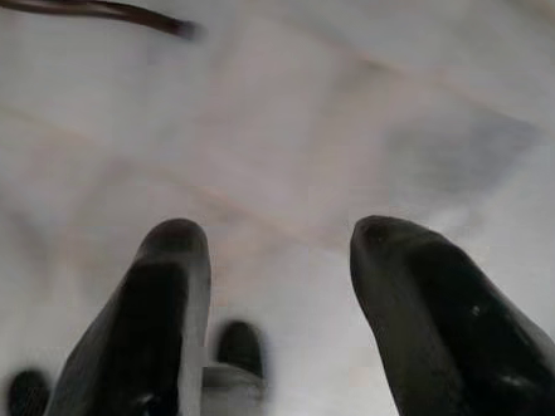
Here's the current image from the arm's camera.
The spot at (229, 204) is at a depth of 70.3 centimetres.
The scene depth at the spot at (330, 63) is 79.1 centimetres.
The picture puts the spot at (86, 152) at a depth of 75.9 centimetres.
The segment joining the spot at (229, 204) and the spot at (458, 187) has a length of 30.6 centimetres.
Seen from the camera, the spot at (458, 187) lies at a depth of 70.3 centimetres.
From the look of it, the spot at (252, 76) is 78.3 centimetres from the camera.
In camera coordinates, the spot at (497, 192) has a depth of 70.7 centimetres.
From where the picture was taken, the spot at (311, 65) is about 78.9 centimetres away.
